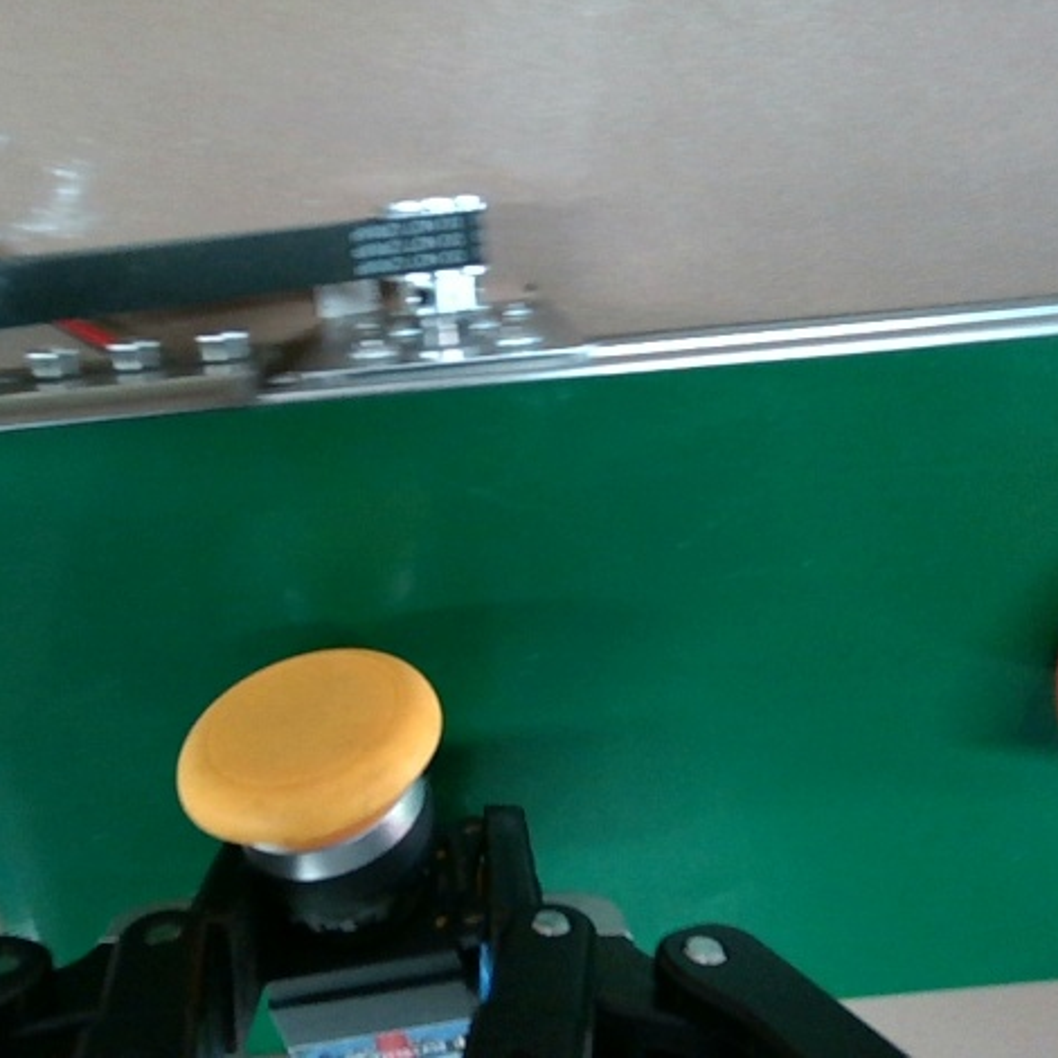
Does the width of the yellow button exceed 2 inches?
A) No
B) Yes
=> A
